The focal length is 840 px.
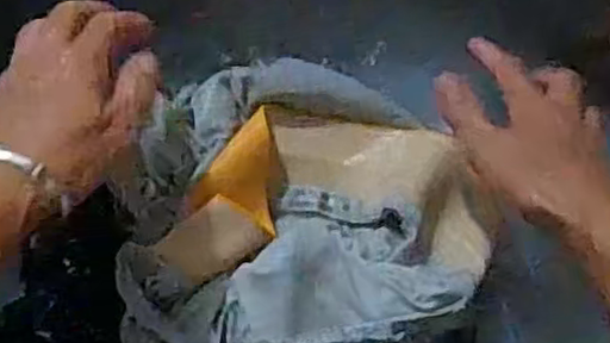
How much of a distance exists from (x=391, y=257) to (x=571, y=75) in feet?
0.492

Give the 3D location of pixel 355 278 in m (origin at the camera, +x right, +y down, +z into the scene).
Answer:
(0.029, 0.062, 0.491)

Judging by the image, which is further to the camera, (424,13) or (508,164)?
(424,13)

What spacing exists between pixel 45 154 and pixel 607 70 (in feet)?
1.048

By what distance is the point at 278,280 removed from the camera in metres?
0.461

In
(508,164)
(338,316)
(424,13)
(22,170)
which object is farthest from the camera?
(424,13)

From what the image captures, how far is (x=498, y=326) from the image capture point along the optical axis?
53.4 centimetres

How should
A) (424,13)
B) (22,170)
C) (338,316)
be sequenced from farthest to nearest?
(424,13) > (338,316) > (22,170)

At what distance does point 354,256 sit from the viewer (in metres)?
0.503

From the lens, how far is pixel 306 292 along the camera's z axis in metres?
0.464

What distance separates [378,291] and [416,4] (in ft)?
0.588

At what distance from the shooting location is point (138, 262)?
0.477 meters

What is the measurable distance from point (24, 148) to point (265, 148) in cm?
17.0

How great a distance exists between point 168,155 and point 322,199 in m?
0.100

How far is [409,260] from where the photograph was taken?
50.7 centimetres

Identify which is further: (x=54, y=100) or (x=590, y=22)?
(x=590, y=22)

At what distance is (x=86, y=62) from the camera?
0.394 m

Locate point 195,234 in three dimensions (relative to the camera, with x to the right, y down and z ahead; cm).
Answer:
(-6.3, 3.6, 48.3)

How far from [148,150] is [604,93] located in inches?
10.65

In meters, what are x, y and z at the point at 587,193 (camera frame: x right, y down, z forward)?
(0.134, 0.010, 0.402)

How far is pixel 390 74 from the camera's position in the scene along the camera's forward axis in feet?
1.761

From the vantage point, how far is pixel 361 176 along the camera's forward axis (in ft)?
1.737

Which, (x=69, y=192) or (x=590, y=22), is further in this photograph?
(x=590, y=22)
